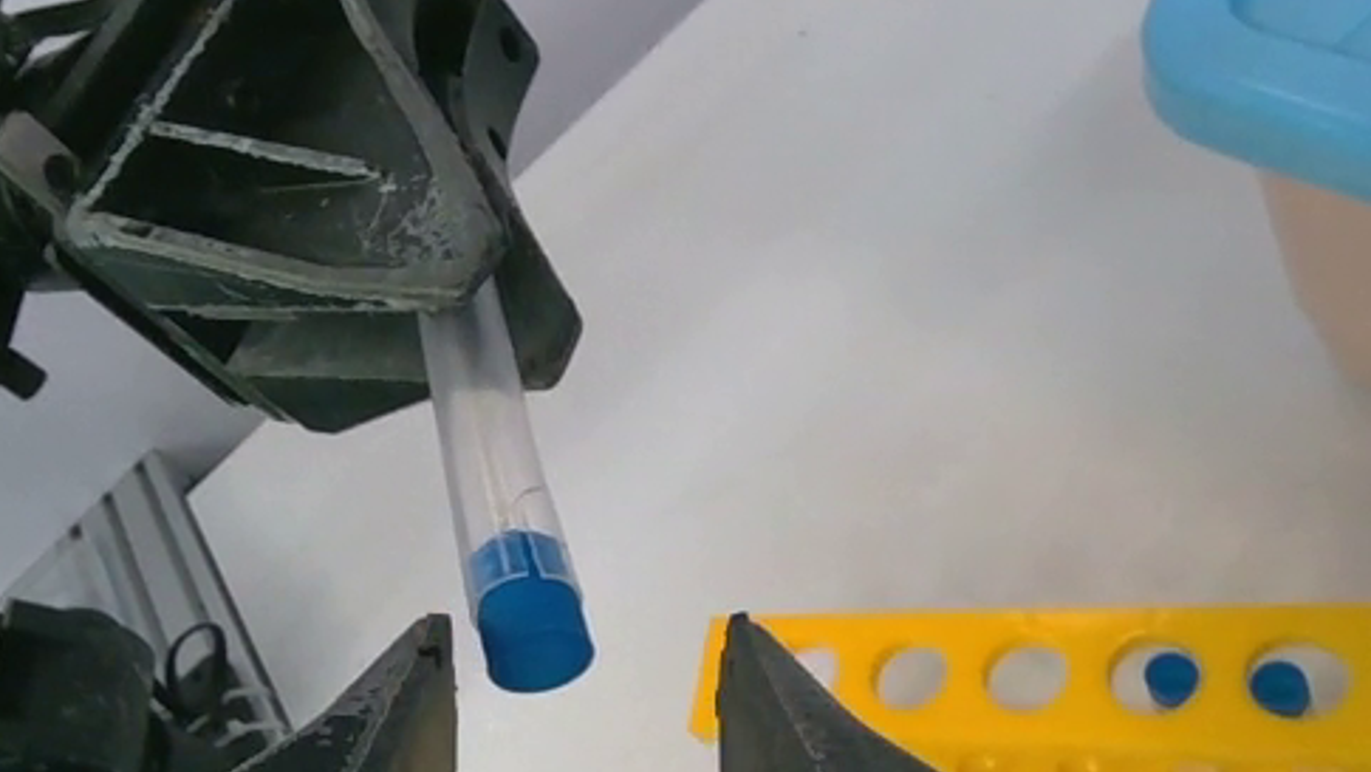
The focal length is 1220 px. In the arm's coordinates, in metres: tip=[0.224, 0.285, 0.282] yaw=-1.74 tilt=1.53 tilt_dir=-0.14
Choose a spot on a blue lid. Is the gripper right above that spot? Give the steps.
Blue lid: pixel (527, 612)
Where the gripper would land: (588, 644)
Offset right in the picture ≈ 0.001 m
Offset up in the picture ≈ -0.003 m
Picture right, in the arm's axes = (cos(yaw), sin(yaw)) = (cos(-1.74), sin(-1.74)) = (-0.168, -0.986)
Picture up, in the arm's axes = (-sin(yaw), cos(yaw)) = (0.986, -0.168)
Move = offset right × picture right + offset up × picture up = 0.001 × (-0.168, -0.986) + (-0.003) × (0.986, -0.168) = (-0.003, 0.000) m
Goal = tip + move = (0.224, 0.285) + (-0.003, 0.000) = (0.221, 0.285) m
Distance to move = √((-0.003)² + 0.000²) = 0.003 m
Lined up (within 0.02 m)? 0.003 < 0.02, so yes
